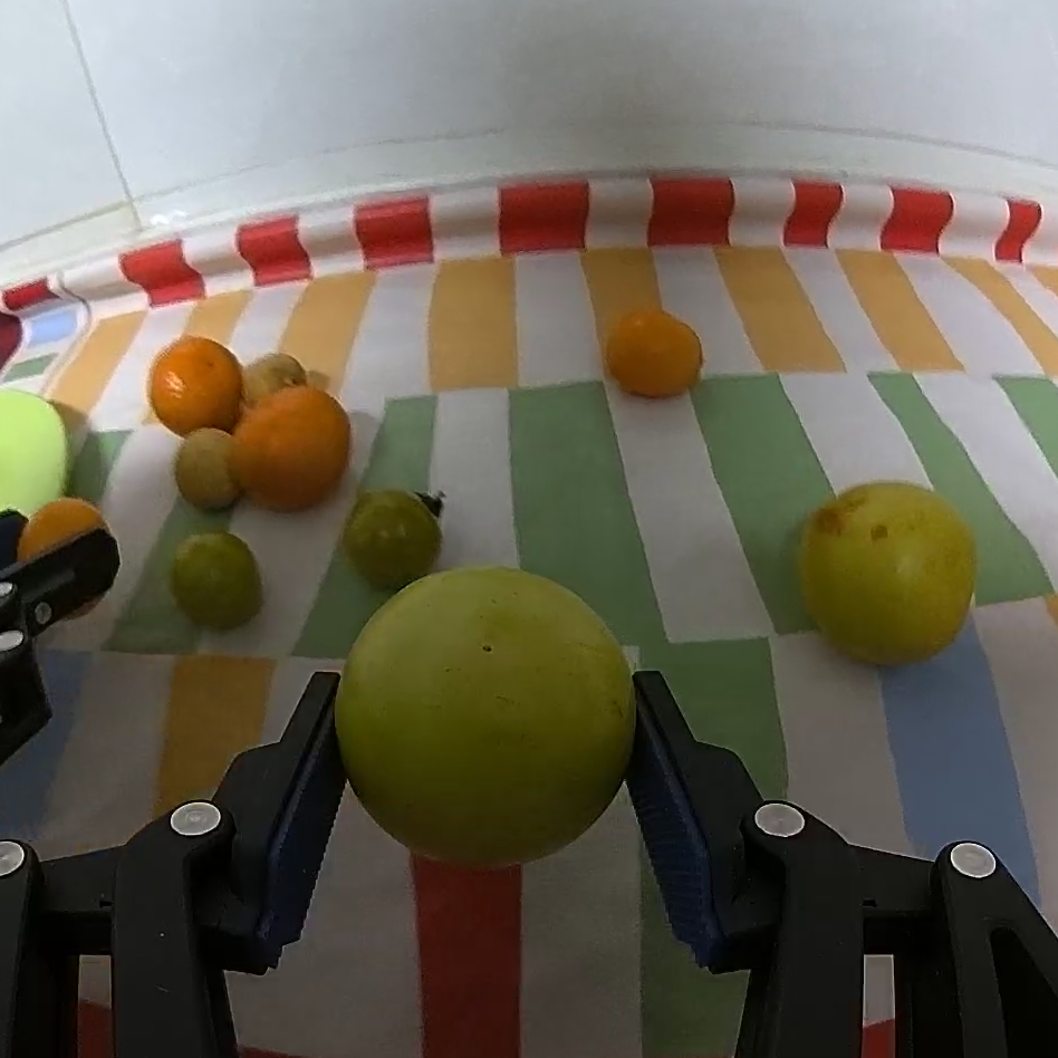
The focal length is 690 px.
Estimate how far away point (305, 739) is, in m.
0.092
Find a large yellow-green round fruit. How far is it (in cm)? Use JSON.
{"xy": [484, 709], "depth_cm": 8.9}
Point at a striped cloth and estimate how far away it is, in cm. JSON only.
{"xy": [441, 991], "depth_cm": 12.6}
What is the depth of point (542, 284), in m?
0.316
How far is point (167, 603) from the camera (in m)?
0.211
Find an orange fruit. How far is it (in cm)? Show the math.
Location: (292, 442)
Endpoints: (291, 387), (291, 509)
Apparent size = 509 - 387 = 122 px
True size ≈ 4.1 cm
Distance = focal length × true size / apparent size = 690 × 4.1 / 122 = 23.2 cm
